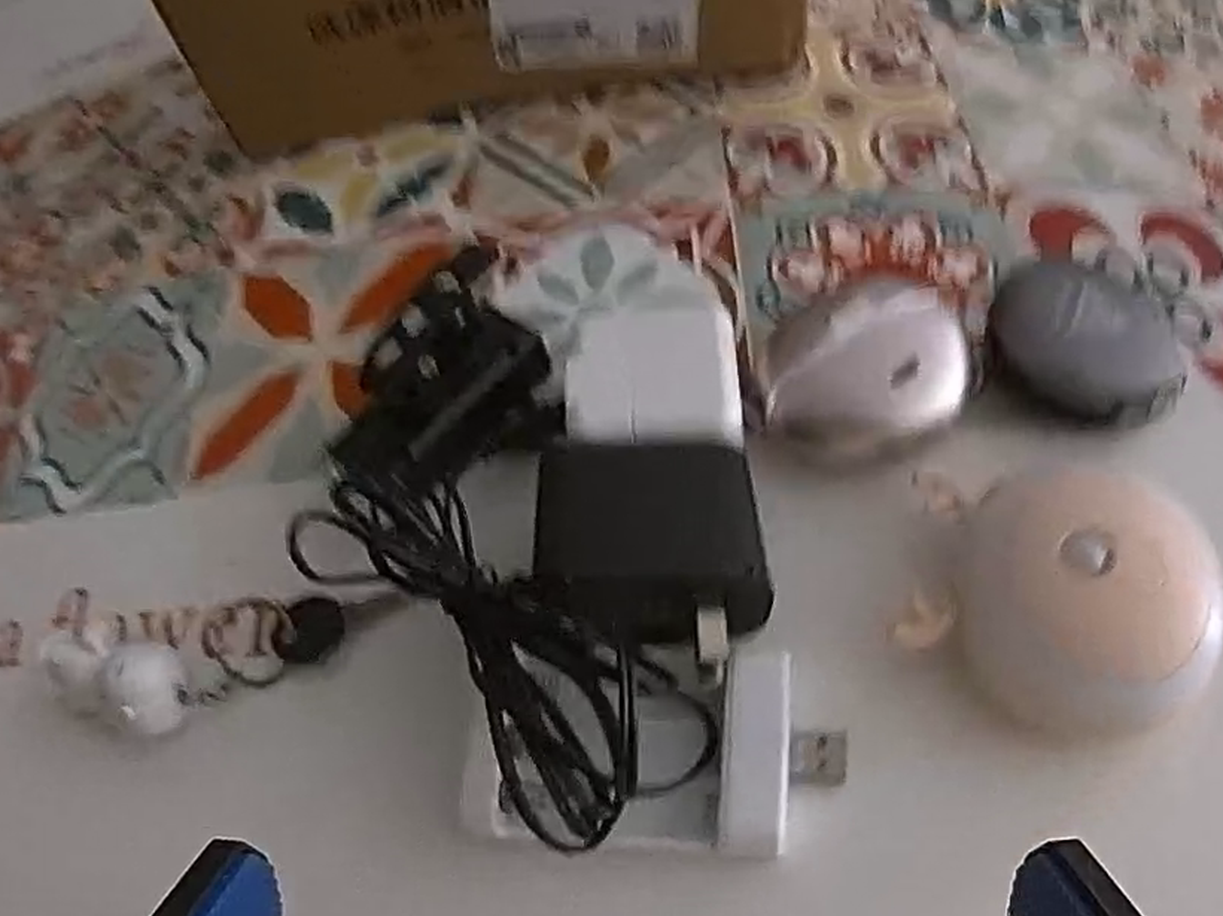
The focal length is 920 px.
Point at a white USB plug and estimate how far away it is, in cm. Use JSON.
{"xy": [761, 748], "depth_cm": 20.2}
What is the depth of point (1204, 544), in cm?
19.8
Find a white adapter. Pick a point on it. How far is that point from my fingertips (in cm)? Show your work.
Where the fingertips would meet: at (649, 843), depth ≈ 12.9 cm
White adapter: at (653, 377), depth ≈ 23.0 cm
Forward = object depth - fingertip depth = 23.0 - 12.9 = 10.1 cm
Right of the fingertips ≈ 0.2 cm
Down from the fingertips ≈ -9.1 cm
Distance = sqrt(forward^2 + right^2 + down^2) = sqrt(10.1^2 + 0.2^2 + (-9.1)^2) = 13.6 cm
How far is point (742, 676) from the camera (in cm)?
20.8
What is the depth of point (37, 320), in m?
0.319
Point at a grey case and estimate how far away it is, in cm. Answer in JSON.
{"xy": [1083, 341], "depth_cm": 22.4}
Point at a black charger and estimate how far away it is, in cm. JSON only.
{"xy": [648, 535], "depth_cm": 21.3}
